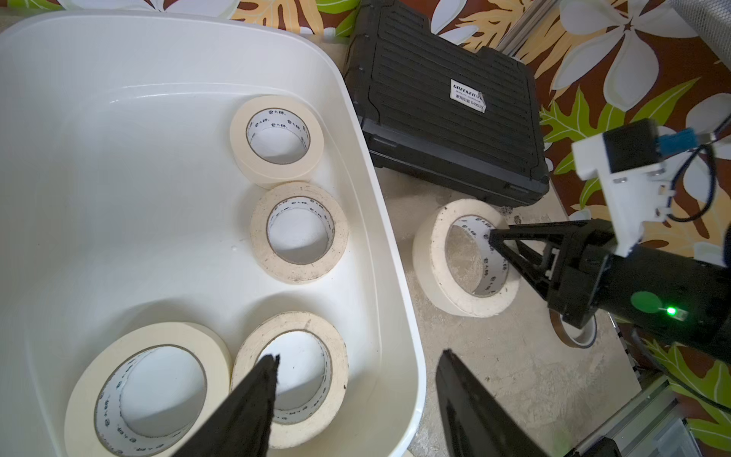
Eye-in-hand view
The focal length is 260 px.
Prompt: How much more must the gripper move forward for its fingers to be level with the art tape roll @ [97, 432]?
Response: approximately 50mm

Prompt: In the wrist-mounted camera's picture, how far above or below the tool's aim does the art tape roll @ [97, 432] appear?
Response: 144mm down

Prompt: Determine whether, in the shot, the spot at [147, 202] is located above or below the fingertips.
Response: above

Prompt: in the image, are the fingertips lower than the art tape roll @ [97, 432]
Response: no

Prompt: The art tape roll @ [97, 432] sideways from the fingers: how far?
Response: 213mm left

